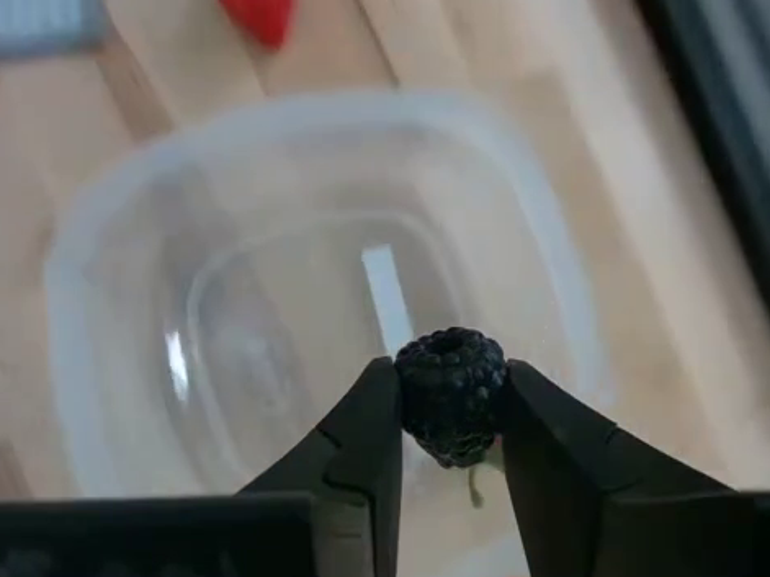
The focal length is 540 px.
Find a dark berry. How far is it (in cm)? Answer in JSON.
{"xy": [452, 368], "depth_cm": 10.2}
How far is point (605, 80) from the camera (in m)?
0.267
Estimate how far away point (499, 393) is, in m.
0.100
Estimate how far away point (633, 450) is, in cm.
6.8
